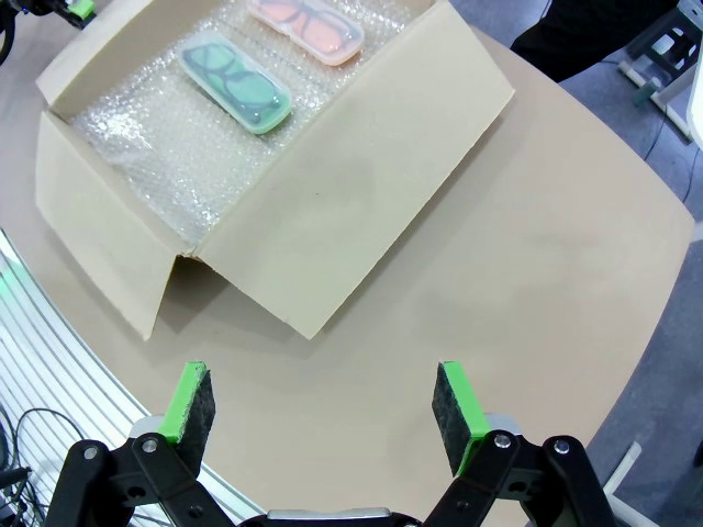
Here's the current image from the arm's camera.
Query: Which object has the greater depth, the spot at pixel <556, 99> or the spot at pixel <115, 42>?
Result: spot at pixel <556, 99>
Query: is the camera less than 20 centimeters away from the pink case seen at <305, 24>
Result: no
Query: distance camera the mint case seen at <236, 80>
Use cm. A rough figure will do. Number only.
Result: 39
Query: Tell me which of the spot at pixel <267, 426> and the spot at pixel <628, 391> is more distant from the lens.
Result: spot at pixel <628, 391>
Query: Less than 60 centimeters from the camera: is that where the spot at pixel <684, 291> is?
Result: no
Query: What distance is the spot at pixel <267, 478> from the camera at? Use cm. A rough figure will do. Number only.
Result: 37
Query: Report the depth value at the spot at pixel <137, 57>. Use cm. A rough figure will do. Number only.
Result: 37
